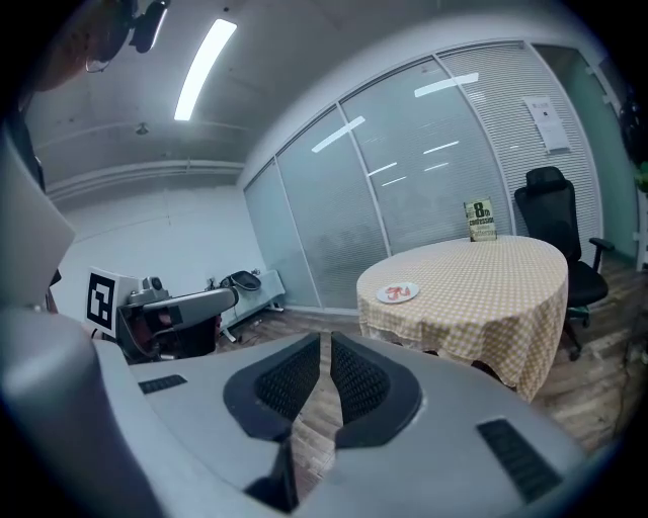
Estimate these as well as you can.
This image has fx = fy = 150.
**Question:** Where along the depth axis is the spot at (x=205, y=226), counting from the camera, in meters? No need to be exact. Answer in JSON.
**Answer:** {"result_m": 2.1}

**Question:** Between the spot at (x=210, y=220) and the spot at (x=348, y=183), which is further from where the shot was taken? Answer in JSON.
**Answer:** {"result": "spot at (x=210, y=220)"}

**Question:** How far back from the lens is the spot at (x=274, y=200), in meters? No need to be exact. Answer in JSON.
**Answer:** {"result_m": 2.1}

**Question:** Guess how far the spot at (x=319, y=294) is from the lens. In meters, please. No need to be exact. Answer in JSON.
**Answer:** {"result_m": 2.1}

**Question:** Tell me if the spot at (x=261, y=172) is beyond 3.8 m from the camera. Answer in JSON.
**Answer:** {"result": false}

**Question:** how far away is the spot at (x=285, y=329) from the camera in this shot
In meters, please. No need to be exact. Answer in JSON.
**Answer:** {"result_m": 1.9}

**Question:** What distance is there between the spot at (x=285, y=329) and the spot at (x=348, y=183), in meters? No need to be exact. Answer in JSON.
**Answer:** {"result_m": 1.9}

